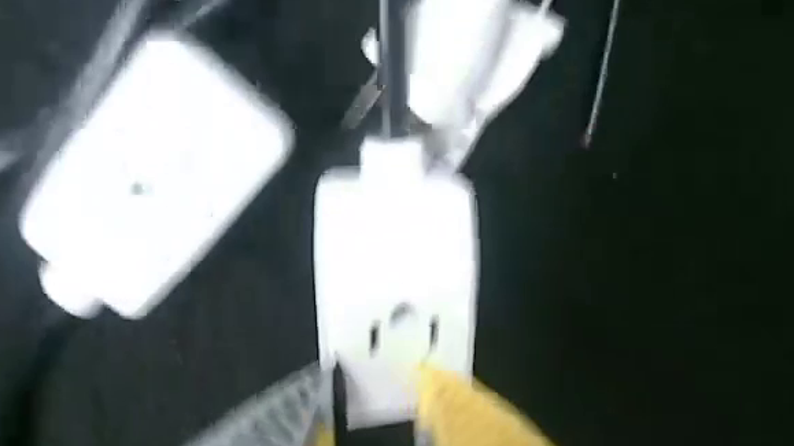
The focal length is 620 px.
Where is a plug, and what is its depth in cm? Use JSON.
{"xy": [178, 146], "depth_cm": 10.1}
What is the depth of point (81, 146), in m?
0.10
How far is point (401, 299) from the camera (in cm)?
11.4
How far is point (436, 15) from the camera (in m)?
0.10
